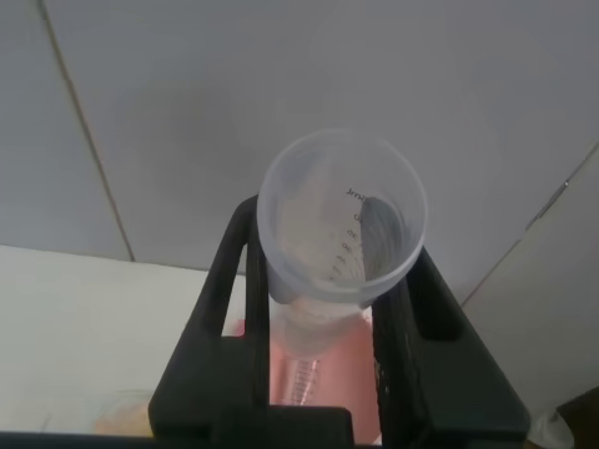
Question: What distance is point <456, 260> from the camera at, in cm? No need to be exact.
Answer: about 43 cm

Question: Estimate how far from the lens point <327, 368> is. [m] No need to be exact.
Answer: about 0.39 m

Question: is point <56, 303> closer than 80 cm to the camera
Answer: yes

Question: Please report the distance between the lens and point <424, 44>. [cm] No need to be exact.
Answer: about 26 cm

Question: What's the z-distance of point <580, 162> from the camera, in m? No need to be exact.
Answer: about 0.33 m

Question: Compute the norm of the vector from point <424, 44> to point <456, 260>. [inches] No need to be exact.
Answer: about 10 in

